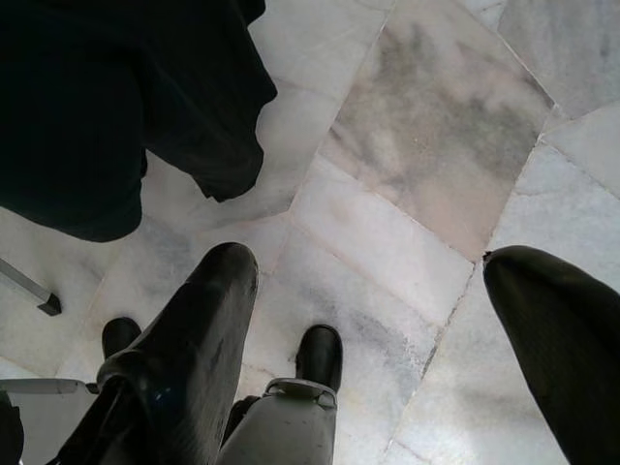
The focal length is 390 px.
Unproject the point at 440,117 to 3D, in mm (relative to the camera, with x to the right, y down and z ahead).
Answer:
(211, -176, 633)

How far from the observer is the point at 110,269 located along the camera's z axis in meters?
0.639

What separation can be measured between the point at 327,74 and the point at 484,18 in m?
0.275

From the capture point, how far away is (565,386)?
71 mm

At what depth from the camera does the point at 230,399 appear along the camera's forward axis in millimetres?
90

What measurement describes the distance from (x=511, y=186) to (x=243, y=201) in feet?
1.411

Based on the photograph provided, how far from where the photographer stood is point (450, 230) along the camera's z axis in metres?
0.616

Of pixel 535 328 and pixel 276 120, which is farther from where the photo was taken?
pixel 276 120

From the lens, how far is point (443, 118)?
633 millimetres

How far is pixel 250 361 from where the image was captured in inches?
24.24

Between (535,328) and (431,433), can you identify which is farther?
(431,433)

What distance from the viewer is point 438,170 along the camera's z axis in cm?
62.6

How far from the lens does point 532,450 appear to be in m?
0.579

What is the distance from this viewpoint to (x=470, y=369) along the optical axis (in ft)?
1.948

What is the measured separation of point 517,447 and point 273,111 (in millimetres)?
649

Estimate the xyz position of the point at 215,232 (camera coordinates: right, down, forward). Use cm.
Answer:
(-15.6, 1.0, 63.8)

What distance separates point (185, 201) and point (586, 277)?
63.0cm

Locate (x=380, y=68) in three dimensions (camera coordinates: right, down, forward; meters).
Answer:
(0.116, -0.262, 0.647)

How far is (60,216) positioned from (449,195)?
550 mm

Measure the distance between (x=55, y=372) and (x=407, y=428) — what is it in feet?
1.866
